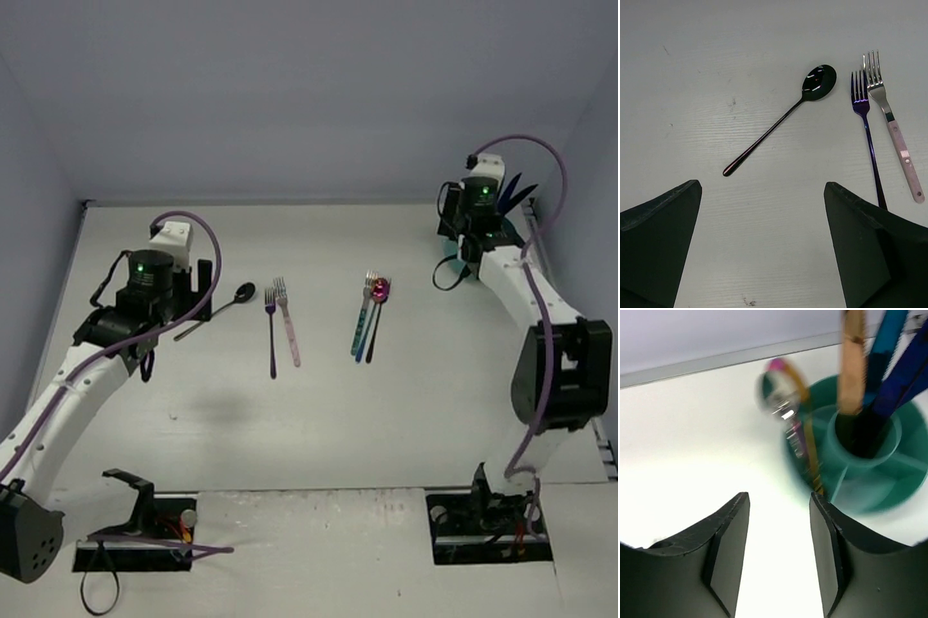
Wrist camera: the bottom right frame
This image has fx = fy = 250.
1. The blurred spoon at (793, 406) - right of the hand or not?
yes
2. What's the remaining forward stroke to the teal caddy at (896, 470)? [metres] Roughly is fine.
About 0.09 metres.
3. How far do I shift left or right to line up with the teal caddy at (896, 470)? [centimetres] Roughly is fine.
About 13 centimetres right, I think.
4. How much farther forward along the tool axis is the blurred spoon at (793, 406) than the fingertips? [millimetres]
The blurred spoon at (793, 406): 104 millimetres.
